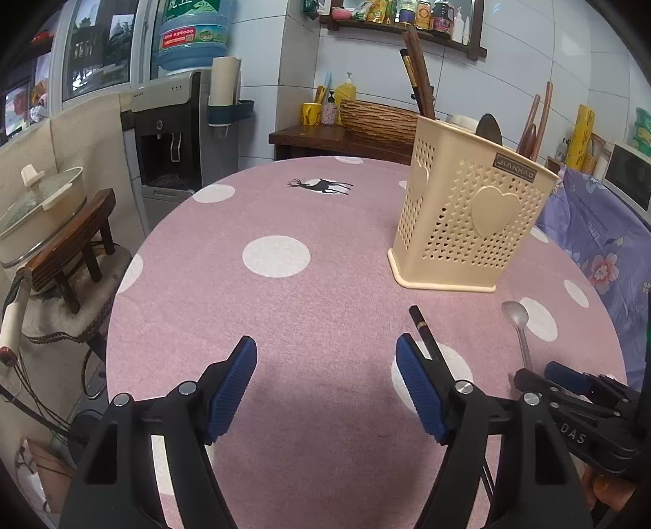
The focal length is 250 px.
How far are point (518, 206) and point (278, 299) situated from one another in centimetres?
23.0

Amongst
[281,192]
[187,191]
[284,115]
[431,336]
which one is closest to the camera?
[431,336]

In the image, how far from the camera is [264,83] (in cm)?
71.6

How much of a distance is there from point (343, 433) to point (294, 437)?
30 mm

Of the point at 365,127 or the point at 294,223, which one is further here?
the point at 365,127

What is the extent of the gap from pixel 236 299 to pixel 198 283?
0.148 ft

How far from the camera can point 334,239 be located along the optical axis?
0.945 feet

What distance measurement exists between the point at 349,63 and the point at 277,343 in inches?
49.33

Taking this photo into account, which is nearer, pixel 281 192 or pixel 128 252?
pixel 281 192

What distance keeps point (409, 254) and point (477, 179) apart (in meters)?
0.091

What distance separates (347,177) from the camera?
1.509 feet

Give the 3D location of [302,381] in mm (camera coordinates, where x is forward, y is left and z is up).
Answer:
(154, 15, -78)

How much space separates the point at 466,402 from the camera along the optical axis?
0.062 m

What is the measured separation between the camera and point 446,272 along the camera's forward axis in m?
0.225

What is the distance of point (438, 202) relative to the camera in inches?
6.95

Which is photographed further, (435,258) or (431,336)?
(435,258)

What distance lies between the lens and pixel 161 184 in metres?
0.761

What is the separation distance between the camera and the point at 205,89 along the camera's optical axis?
0.560 m

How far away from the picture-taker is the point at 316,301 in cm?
21.2

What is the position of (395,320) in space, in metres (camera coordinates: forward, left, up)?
(0.203, -0.060, -0.047)

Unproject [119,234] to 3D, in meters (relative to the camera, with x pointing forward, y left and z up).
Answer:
(0.721, 0.796, 0.124)

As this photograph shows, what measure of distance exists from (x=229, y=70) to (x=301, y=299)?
28.68 inches

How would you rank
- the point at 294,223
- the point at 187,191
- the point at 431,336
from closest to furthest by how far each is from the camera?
the point at 431,336 < the point at 294,223 < the point at 187,191
